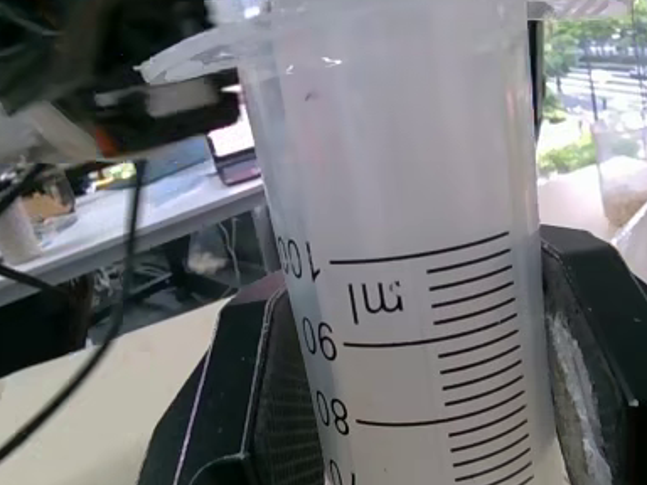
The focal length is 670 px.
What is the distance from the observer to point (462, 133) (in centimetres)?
7.3

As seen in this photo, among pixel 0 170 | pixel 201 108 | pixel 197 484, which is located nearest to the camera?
pixel 197 484

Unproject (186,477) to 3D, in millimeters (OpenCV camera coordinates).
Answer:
(-12, 21, 61)

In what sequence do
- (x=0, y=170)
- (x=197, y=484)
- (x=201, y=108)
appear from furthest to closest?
1. (x=0, y=170)
2. (x=201, y=108)
3. (x=197, y=484)

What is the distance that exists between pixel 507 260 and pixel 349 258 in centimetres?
1.9

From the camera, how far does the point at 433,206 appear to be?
0.240ft

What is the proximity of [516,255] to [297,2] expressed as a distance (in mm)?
38

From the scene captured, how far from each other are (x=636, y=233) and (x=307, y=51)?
39.4 centimetres

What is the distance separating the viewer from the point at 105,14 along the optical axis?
157mm

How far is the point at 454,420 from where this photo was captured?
79 mm

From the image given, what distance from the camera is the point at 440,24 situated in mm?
71

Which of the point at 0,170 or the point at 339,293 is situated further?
the point at 0,170

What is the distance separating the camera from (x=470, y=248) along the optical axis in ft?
0.245

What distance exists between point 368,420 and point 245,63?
1.78 inches

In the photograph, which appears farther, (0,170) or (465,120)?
(0,170)

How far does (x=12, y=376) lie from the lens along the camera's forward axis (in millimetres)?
653

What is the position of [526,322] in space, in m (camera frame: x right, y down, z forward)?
(0.025, 0.010, 0.080)

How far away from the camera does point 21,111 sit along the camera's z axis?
18.0 centimetres

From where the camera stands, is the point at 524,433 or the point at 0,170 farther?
the point at 0,170

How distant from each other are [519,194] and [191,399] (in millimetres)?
44

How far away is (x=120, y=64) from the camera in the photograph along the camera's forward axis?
0.168 m

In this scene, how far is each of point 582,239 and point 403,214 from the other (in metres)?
0.026

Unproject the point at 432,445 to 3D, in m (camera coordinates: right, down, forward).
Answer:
(0.013, 0.024, 0.080)
